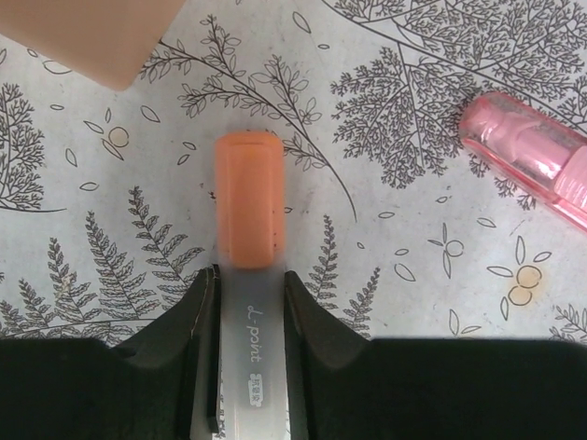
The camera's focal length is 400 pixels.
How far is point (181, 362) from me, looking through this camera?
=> 65 millimeters
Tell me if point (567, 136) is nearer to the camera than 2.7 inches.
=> no
